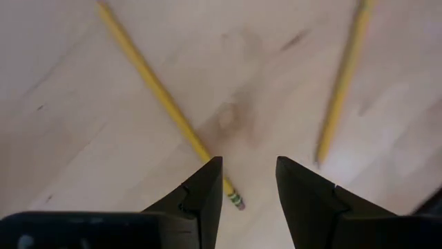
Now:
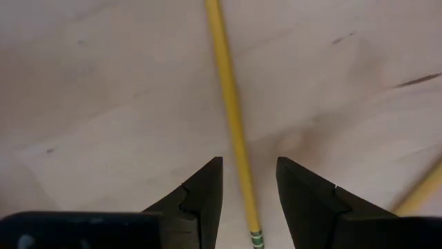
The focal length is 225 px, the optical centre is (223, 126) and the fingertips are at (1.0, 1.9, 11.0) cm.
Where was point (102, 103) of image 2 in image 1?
[78, 142]
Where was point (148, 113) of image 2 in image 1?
[114, 136]
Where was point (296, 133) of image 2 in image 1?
[228, 109]
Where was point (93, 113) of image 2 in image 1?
[73, 153]
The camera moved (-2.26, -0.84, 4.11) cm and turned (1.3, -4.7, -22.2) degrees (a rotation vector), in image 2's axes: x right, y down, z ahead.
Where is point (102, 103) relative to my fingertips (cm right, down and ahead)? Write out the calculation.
Same point in image 1: (78, 142)
Lens distortion: small
Corrected for the turn = (78, 142) rotated by (-1.3, 4.7, 22.2) degrees = (106, 96)
Shift in y = 96 − 103 = -7 px, too small to triangulate
Depth by eye ≈ 12.5 cm
Right of the camera = (x − centre x) × depth ÷ focal length = (102 − 223) × 12.5 ÷ 225 = -6.7 cm
Down from the camera = (y − centre y) × depth ÷ focal length = (103 − 126) × 12.5 ÷ 225 = -1.3 cm
Offset = (right, down, depth) − fingertips = (-6.7, -1.3, 12.5) − (1.0, 1.9, 11.0) = (-7.7, -3.2, 1.5) cm
Between the fingers? no
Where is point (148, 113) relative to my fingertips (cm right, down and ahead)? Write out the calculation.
Same point in image 1: (114, 136)
Lens distortion: small, but the parallax is too slight for a reliable depth
Depth by eye ≈ 12.8 cm
Right of the camera = (x − centre x) × depth ÷ focal length = (148 − 223) × 12.8 ÷ 225 = -4.3 cm
Down from the camera = (y − centre y) × depth ÷ focal length = (113 − 126) × 12.8 ÷ 225 = -0.7 cm
Offset = (right, down, depth) − fingertips = (-4.3, -0.7, 12.8) − (1.0, 1.9, 11.0) = (-5.3, -2.6, 1.8) cm
Between the fingers? no
